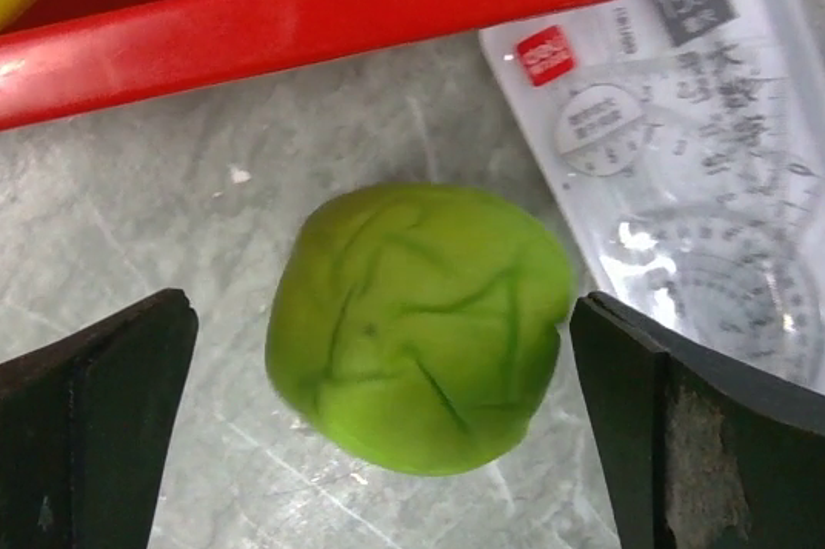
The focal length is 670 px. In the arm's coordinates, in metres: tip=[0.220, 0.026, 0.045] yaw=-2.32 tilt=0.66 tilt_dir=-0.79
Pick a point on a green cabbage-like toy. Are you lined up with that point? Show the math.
Green cabbage-like toy: at (428, 280)
Spot straight below the gripper: (380, 311)
Error right in the image ≈ 0.010 m
Error up in the image ≈ 0.012 m
Image right, in the arm's axes = (cos(yaw), sin(yaw)) = (cos(-2.32), sin(-2.32)) = (-0.681, -0.732)
Image up, in the arm's axes = (-sin(yaw), cos(yaw)) = (0.732, -0.681)
Move = error right × image right + error up × image up = 0.010 × (-0.681, -0.732) + 0.012 × (0.732, -0.681) = (0.002, -0.015) m
Goal = tip + move = (0.220, 0.026) + (0.002, -0.015) = (0.222, 0.011) m
Distance to move = √(0.002² + (-0.015)²) = 0.015 m
Lined up (within 0.02 m)? 0.015 < 0.02, so yes
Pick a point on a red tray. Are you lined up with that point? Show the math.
Red tray: at (156, 22)
Spot straight below the gripper: (380, 311)
Error right in the image ≈ -0.033 m
Error up in the image ≈ 0.058 m
Image right, in the arm's axes = (cos(yaw), sin(yaw)) = (cos(-2.32), sin(-2.32)) = (-0.681, -0.732)
Image up, in the arm's axes = (-sin(yaw), cos(yaw)) = (0.732, -0.681)
Move = error right × image right + error up × image up = -0.033 × (-0.681, -0.732) + 0.058 × (0.732, -0.681) = (0.065, -0.015) m
Goal = tip + move = (0.220, 0.026) + (0.065, -0.015) = (0.285, 0.011) m
Distance to move = √(0.065² + (-0.015)²) = 0.067 m
Lined up (within 0.02 m)? 0.067 ≥ 0.02, so no
